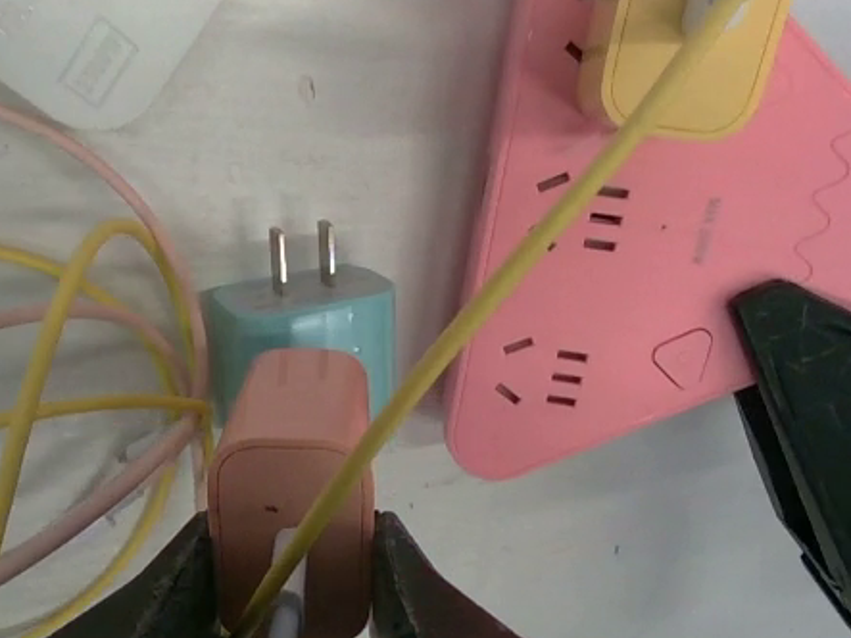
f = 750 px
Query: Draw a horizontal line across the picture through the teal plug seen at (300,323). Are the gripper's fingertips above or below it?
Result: Below
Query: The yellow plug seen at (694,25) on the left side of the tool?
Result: No
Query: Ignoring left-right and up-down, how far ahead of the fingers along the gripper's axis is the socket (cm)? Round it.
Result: Approx. 6 centimeters
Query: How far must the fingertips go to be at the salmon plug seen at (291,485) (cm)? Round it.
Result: Approx. 3 centimeters
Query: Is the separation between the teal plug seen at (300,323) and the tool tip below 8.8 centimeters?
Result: Yes
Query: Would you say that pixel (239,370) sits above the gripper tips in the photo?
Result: Yes
